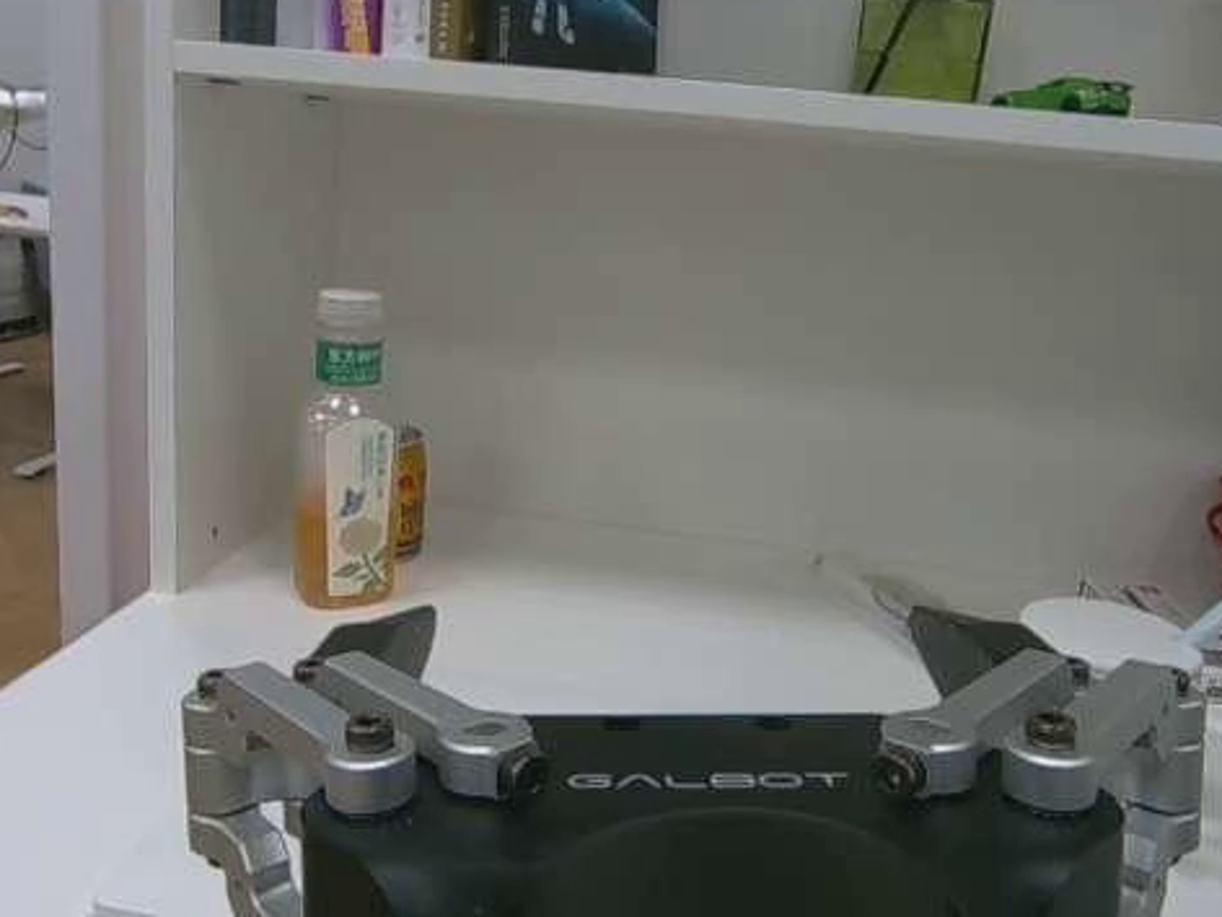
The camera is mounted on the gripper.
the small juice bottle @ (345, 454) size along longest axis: 202mm.
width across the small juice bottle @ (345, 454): 57mm.
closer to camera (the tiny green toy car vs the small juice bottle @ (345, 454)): The tiny green toy car.
